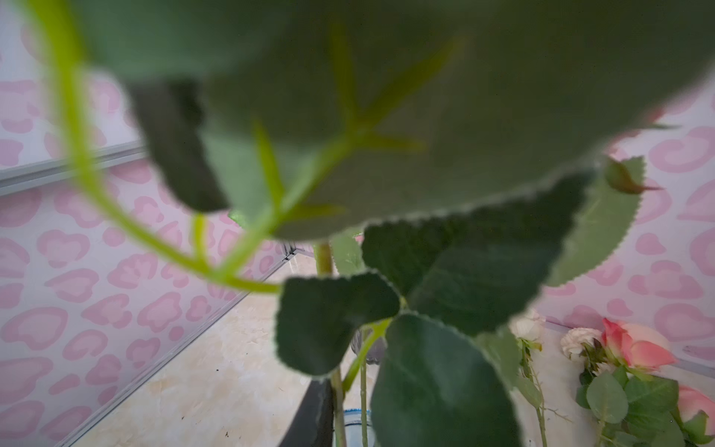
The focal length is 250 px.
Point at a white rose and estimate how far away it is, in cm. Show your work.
Pixel: (579, 336)
Edge pixels: (563, 352), (592, 329)
Size in pixels = √((592 − 563)² + (352 − 329)²) = 37 px
True size ≈ 5.8 cm
Distance = focal length × true size / size in pixels = 250 × 5.8 / 37 = 39.2 cm
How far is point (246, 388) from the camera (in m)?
0.465
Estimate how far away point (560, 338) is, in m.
0.462
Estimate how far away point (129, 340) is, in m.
0.545
